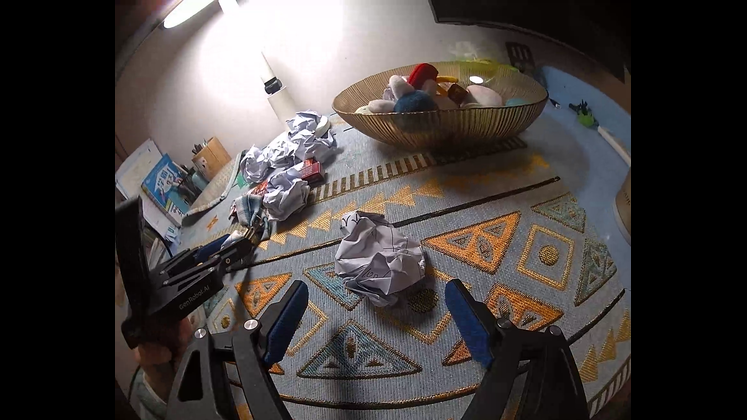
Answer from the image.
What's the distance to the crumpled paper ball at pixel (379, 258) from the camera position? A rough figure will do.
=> It's 107 mm away.
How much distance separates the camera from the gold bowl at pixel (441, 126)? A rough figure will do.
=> Looks like 128 mm.
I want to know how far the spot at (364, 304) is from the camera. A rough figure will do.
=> About 130 mm from the camera.
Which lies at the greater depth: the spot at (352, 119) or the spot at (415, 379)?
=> The more distant is the spot at (352, 119).
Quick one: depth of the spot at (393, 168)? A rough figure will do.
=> 208 mm or so.
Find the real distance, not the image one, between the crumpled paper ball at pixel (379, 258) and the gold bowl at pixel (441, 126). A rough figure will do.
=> About 105 mm, straight-line.
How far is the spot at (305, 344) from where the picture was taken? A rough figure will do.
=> 122 mm, roughly.
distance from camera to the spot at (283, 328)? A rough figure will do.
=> Roughly 74 mm from the viewpoint.
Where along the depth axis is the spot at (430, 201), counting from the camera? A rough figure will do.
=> Estimated at 166 mm.
